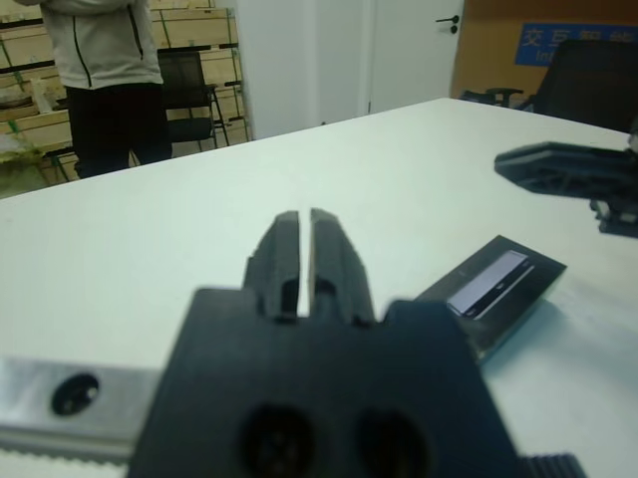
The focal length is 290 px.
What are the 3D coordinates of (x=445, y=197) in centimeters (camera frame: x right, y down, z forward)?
(19.6, -6.0, 40.9)

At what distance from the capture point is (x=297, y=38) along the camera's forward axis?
2.320 m

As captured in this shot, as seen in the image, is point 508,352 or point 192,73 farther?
point 192,73

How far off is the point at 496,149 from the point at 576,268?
35.4 cm

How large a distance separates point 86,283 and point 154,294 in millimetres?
86

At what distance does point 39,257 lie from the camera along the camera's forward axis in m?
0.358

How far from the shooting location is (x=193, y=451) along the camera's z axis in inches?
1.46

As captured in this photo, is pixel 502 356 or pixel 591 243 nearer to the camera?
pixel 502 356

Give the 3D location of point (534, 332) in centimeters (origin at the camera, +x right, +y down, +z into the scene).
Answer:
(17.6, 7.0, 22.2)

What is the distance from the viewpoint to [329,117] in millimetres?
2675

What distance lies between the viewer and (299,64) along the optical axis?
95.47 inches

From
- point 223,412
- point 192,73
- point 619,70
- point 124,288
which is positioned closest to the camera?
point 223,412

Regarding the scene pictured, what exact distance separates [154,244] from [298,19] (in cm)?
254.7

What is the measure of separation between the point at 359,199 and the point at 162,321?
0.961 ft

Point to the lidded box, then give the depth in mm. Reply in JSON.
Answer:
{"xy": [495, 290], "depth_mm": 235}

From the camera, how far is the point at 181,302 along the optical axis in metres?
0.276

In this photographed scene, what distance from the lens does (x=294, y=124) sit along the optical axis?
2.657 meters

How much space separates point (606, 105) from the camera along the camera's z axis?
41.12 inches
